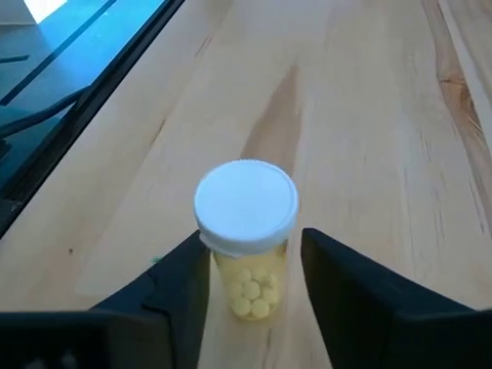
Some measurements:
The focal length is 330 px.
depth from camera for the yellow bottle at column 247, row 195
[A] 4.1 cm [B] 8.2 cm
[B] 8.2 cm
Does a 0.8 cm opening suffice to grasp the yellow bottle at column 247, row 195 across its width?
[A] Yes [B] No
[B] No
